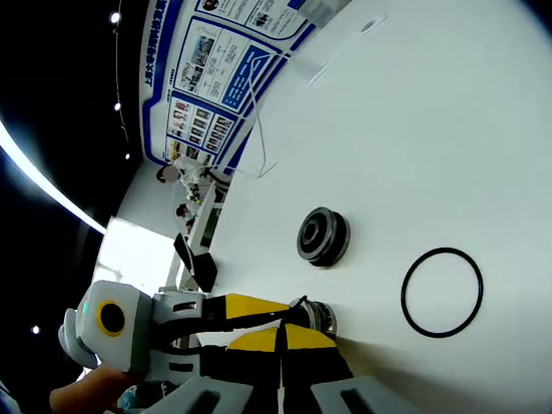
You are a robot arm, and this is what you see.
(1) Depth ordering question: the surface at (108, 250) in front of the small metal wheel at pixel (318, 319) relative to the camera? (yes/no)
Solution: no
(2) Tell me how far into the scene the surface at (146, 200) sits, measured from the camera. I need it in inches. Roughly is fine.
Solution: roughly 149 inches
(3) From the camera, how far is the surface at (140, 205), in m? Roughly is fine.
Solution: roughly 3.71 metres
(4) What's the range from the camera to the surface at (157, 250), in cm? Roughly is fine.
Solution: roughly 360 centimetres
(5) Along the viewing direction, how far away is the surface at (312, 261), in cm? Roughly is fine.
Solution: roughly 15 centimetres
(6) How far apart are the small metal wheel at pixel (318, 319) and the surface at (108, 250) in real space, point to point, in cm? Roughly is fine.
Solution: roughly 459 centimetres
